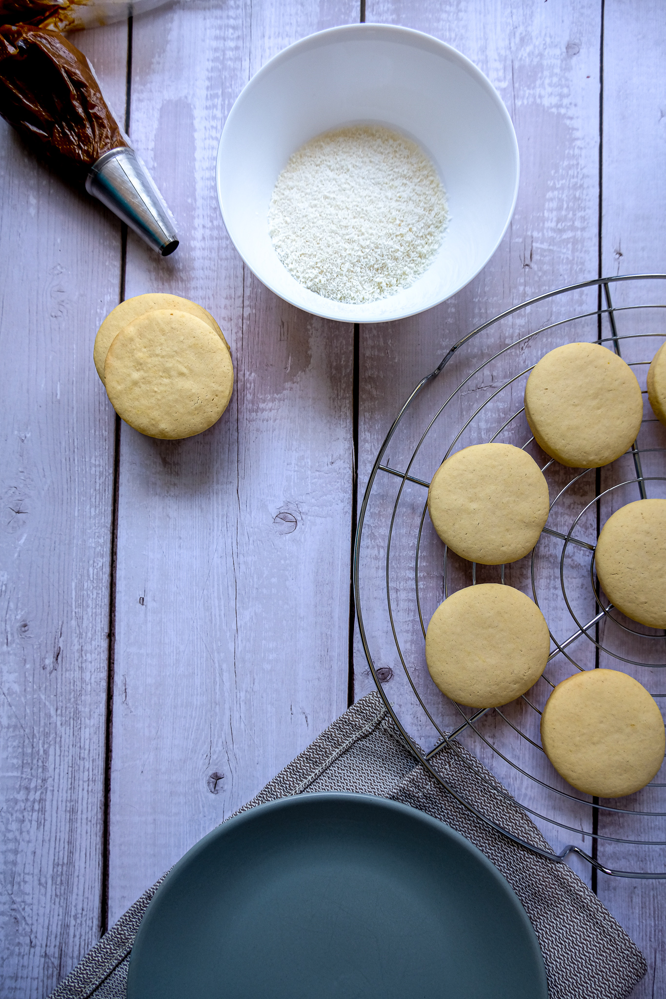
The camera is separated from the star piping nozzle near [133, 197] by 0.37 metres.
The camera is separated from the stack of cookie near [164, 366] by 0.35 metres.
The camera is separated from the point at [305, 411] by 0.39 metres.
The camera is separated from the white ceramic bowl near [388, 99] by 0.37 metres.
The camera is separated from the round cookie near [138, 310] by 0.37 metres.
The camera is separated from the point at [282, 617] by 0.38 metres.
